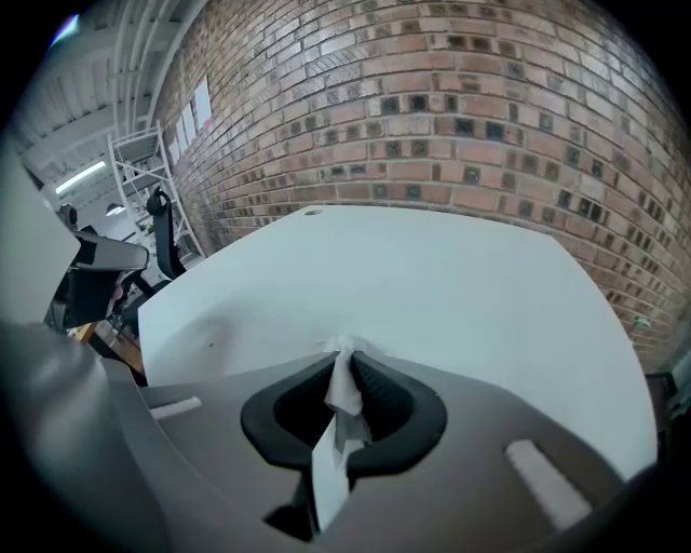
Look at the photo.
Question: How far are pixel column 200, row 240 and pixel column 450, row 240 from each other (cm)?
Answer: Around 239.0 centimetres, point to point.

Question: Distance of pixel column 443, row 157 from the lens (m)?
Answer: Estimated at 0.330 metres.

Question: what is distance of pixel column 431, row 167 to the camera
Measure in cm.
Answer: I'd say 35.9 centimetres.

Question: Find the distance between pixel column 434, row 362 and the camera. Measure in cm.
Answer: 10.9 centimetres.

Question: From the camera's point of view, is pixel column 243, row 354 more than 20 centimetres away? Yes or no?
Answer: No.

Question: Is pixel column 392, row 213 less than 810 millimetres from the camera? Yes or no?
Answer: Yes.

